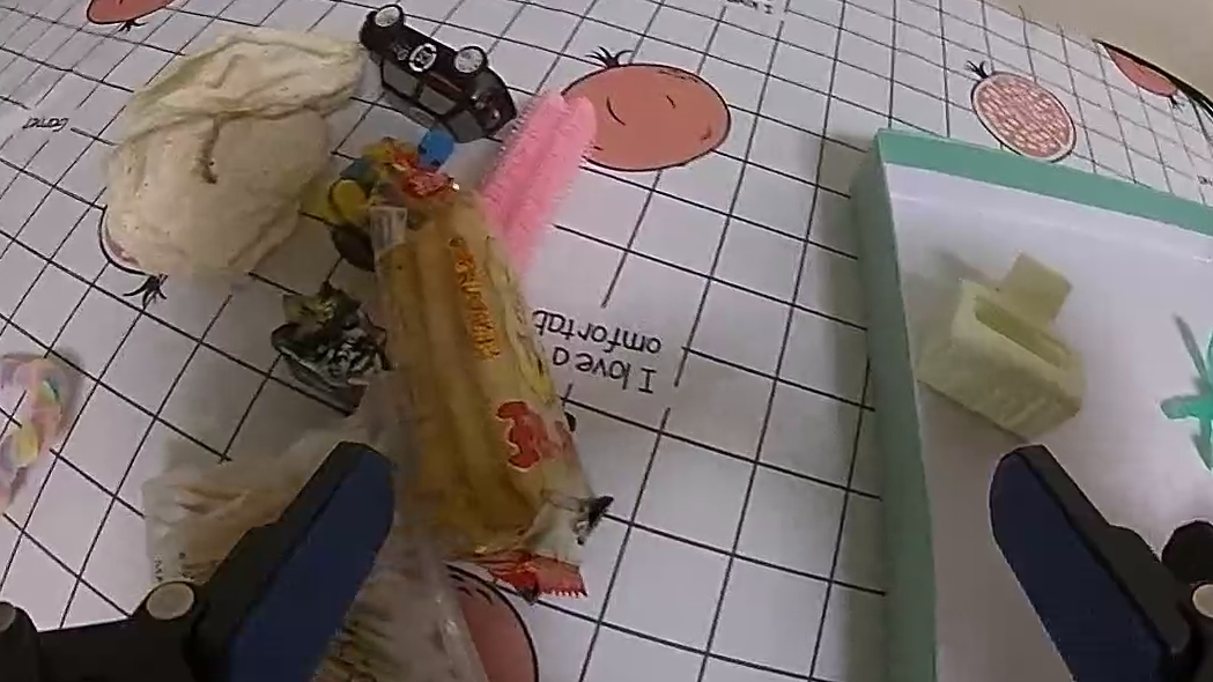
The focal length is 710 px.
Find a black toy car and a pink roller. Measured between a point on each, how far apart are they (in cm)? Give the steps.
Black toy car: pixel (443, 87), depth ≈ 23.4 cm
Pink roller: pixel (539, 165), depth ≈ 22.6 cm
Gap across the image ≈ 4.8 cm
Depth gap = 23.4 − 22.6 = 0.8 cm
Distance = √(gap across the image² + depth gap²) = √(4.8² + 0.8²) = 4.9 cm
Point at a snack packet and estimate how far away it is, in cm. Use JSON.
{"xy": [501, 483], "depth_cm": 12.7}
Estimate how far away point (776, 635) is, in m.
0.171
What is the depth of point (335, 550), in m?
0.083
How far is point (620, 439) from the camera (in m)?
0.199
